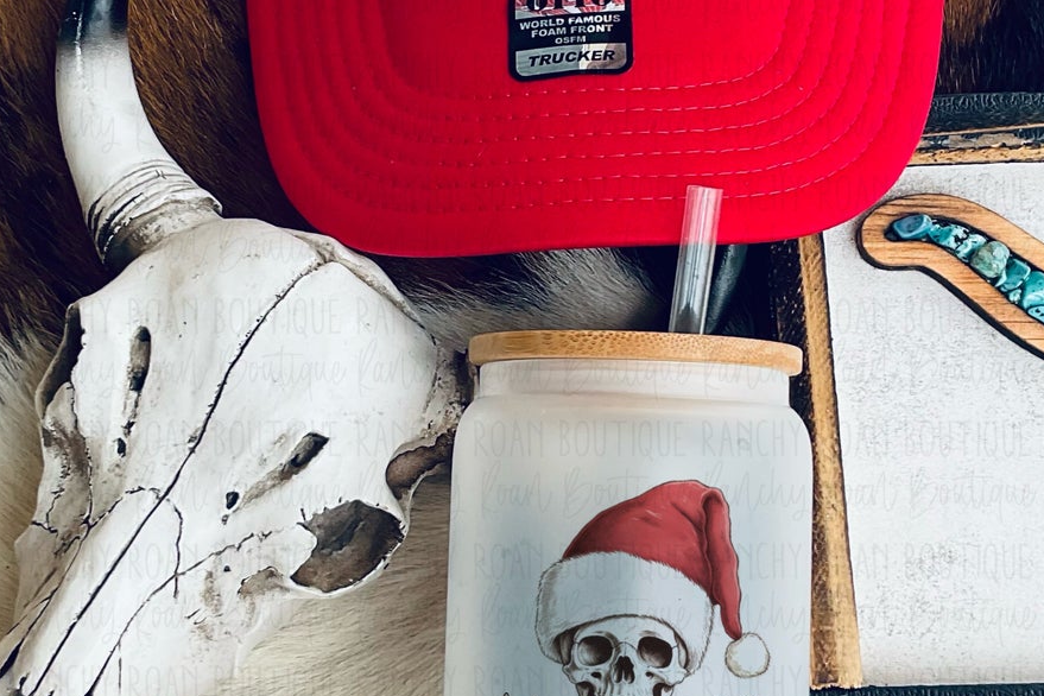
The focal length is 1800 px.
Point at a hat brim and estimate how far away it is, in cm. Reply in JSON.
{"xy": [595, 145], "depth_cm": 44.0}
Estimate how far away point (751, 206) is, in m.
0.442
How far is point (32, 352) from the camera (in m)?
0.459
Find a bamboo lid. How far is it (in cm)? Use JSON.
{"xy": [633, 348], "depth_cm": 40.0}
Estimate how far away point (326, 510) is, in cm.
42.6
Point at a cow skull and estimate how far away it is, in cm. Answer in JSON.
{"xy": [183, 445], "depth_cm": 42.0}
